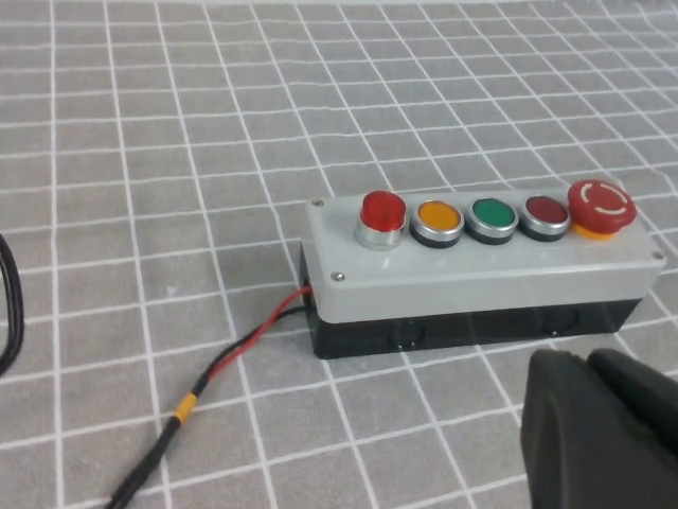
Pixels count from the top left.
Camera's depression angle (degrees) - 45 degrees
